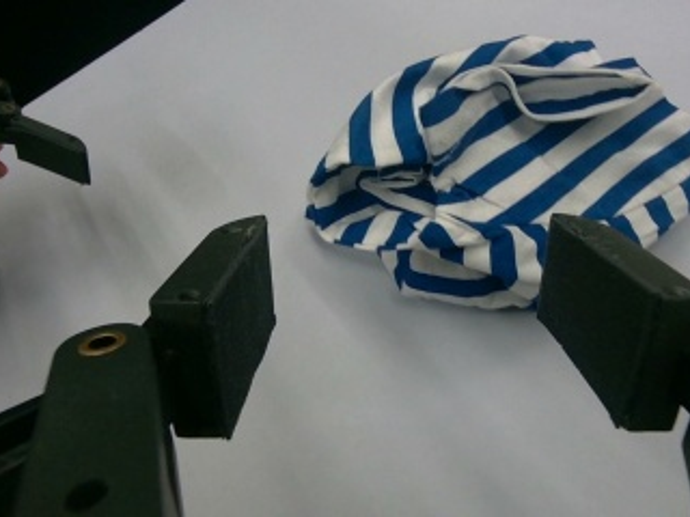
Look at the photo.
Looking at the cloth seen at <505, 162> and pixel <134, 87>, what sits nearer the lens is the cloth seen at <505, 162>.
